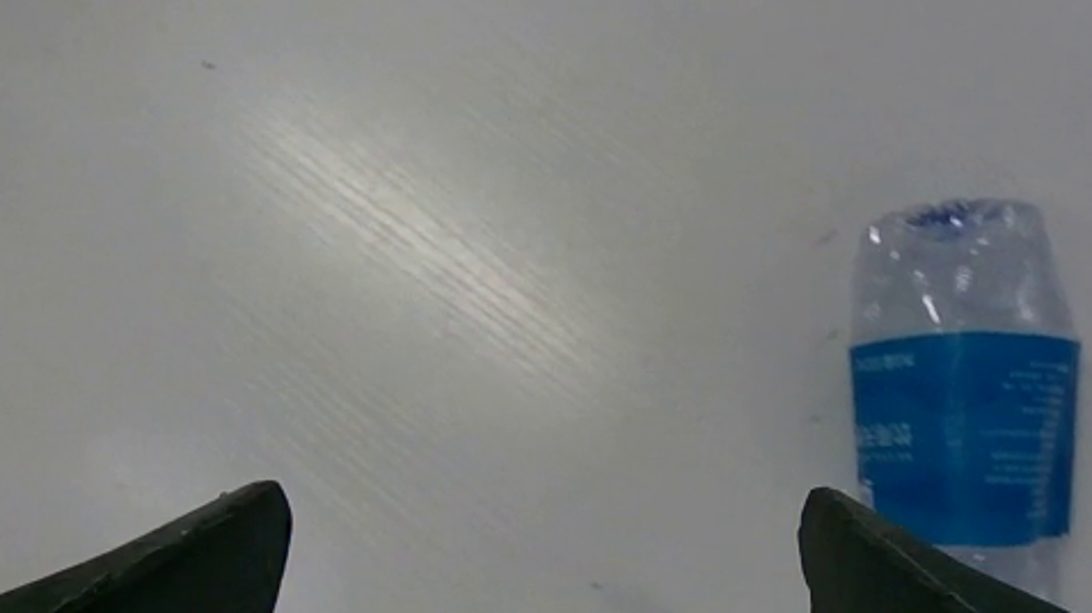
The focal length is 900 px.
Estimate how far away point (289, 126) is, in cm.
36.0
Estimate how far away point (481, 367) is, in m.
0.341
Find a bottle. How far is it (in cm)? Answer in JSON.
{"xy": [962, 357], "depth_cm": 26.5}
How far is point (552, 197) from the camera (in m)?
0.341
